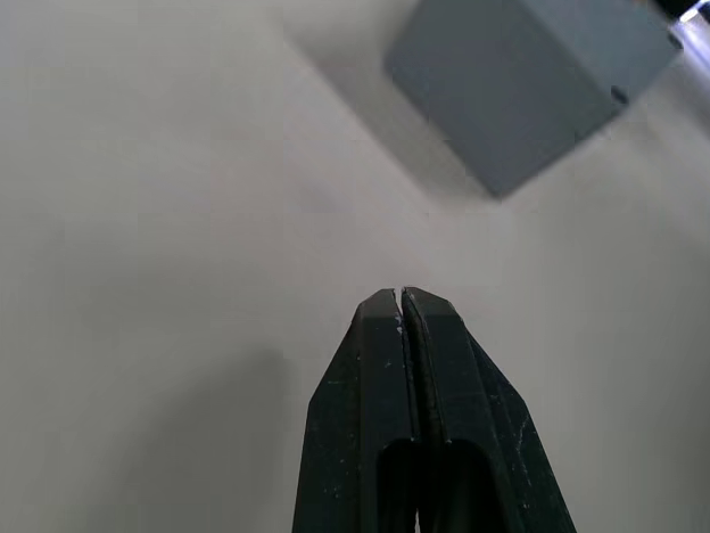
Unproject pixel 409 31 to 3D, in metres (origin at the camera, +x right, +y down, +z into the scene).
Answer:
(0.020, -0.089, 0.168)

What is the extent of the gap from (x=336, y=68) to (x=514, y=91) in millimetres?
72

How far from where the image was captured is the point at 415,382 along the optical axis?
0.068 metres

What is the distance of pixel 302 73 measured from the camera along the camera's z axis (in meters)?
0.176

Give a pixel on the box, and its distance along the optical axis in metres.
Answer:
(528, 85), 0.151 metres

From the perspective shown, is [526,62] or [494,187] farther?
[494,187]

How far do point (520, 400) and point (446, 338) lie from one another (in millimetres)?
14

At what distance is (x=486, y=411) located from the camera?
6.1cm

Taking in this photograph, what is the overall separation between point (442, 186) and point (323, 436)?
0.458ft

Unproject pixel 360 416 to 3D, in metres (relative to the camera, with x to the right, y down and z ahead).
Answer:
(0.001, 0.021, 0.062)

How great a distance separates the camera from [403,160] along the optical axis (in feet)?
0.589

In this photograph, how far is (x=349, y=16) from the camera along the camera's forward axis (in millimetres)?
194

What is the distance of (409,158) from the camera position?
181mm

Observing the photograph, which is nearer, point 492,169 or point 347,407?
point 347,407

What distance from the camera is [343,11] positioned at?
19.3cm

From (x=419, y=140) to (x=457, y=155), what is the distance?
18 mm

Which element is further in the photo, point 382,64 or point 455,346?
point 382,64

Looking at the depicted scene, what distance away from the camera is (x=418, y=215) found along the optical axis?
17.2 centimetres
